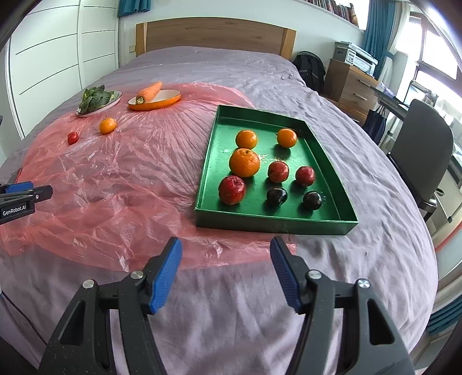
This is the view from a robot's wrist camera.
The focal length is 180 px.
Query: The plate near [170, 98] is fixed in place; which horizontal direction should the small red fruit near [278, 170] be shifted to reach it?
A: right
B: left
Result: B: left
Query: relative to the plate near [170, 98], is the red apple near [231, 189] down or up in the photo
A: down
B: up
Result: A: down
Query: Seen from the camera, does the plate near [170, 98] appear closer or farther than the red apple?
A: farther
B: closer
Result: A: farther
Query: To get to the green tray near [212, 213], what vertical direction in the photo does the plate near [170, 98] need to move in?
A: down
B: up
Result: A: down
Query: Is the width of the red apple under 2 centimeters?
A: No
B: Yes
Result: A: No
